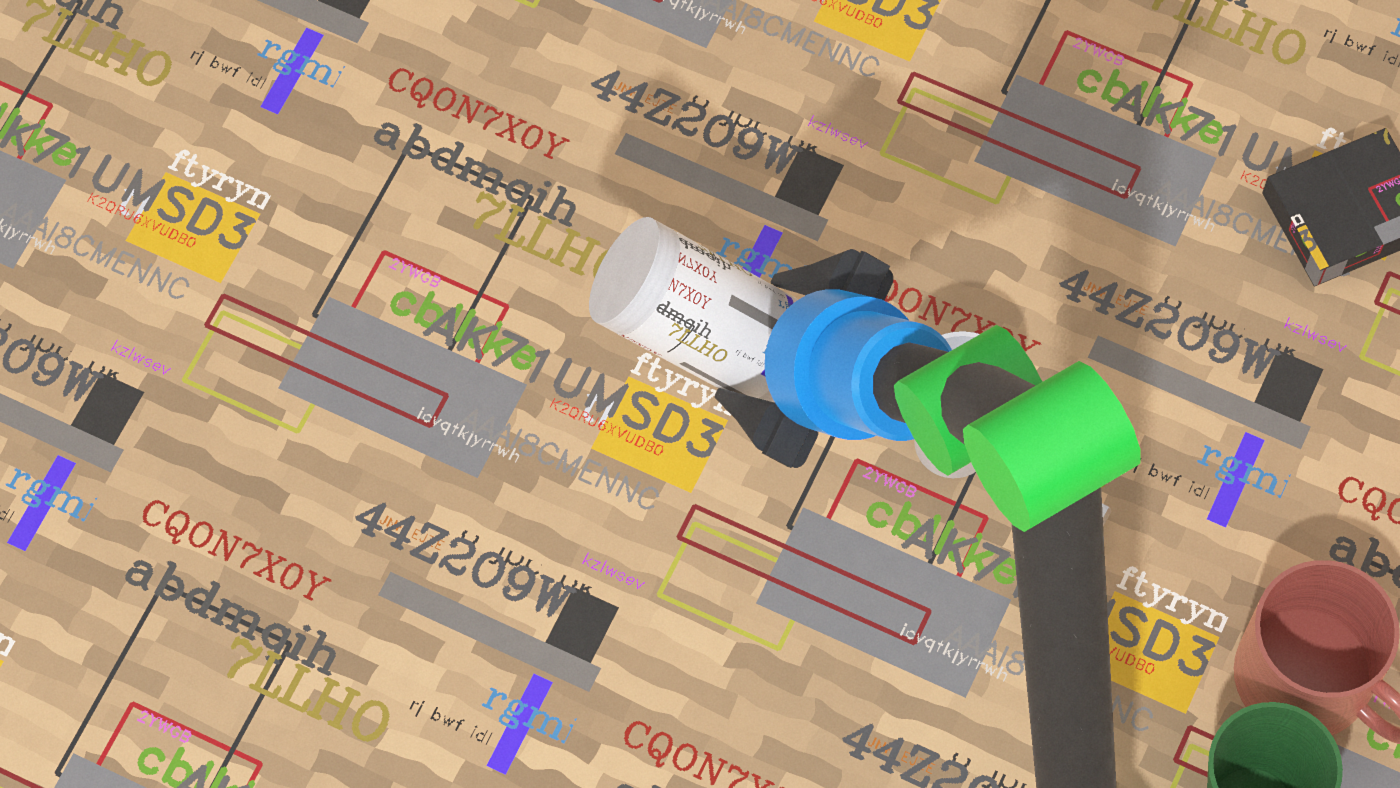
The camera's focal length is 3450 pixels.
distance from pixel [240, 565] to the box near [1340, 206]?
About 0.7 m.
distance from the bottle near [688, 306] to pixel [1200, 254]?
About 0.4 m.
distance from pixel [875, 514] to pixel [1267, 689]?
About 0.3 m.
distance from pixel [1110, 538] to pixel [435, 506]?
About 0.4 m.
Depth to the box near [1340, 206], please.
About 2.2 m.
Where along the depth axis is the bottle near [688, 306], counting from the camera?
About 1.9 m.
Where along the depth axis is pixel [240, 565], counting from the camera?
About 2.2 m.
What's the depth of pixel [1200, 254] in this frame?
About 2.2 m.
